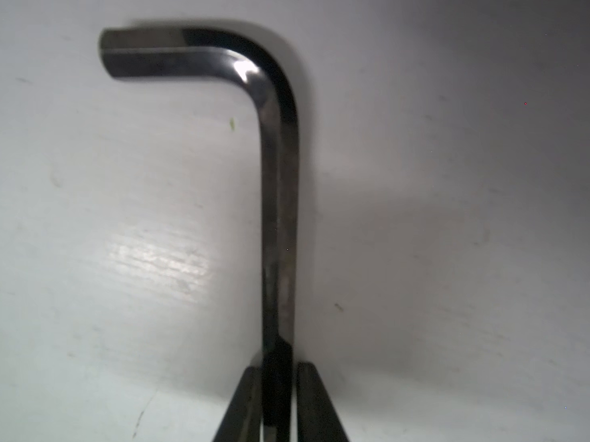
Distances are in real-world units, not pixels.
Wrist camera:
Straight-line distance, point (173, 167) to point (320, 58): 4cm.
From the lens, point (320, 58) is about 6cm away.
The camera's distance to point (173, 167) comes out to 6cm.
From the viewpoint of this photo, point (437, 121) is 7cm away.
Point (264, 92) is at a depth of 6cm.
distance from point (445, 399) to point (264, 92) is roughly 10cm
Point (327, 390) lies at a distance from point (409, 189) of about 6cm.
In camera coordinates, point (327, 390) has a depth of 9cm.
